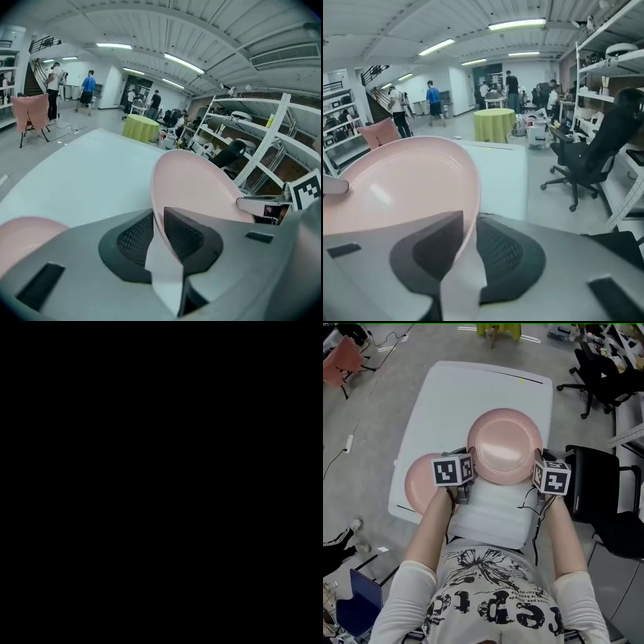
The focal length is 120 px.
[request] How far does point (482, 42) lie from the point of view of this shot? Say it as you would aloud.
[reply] Ten feet.
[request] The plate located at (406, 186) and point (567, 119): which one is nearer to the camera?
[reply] The plate located at (406, 186).
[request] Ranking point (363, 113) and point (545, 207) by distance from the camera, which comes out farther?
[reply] Point (363, 113).
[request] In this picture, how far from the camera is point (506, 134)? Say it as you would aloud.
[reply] Five feet.
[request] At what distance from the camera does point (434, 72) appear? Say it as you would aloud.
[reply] Fourteen feet.
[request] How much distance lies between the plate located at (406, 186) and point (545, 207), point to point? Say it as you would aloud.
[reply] Four feet.
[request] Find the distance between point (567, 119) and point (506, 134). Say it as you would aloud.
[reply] Thirteen feet.
